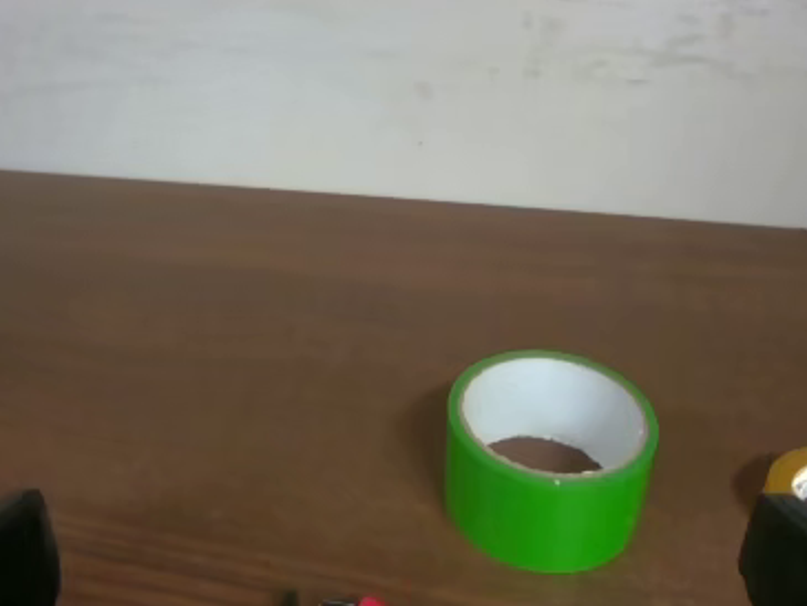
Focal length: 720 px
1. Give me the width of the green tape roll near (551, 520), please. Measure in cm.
8.3 centimeters
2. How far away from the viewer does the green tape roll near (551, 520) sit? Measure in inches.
11.1 inches
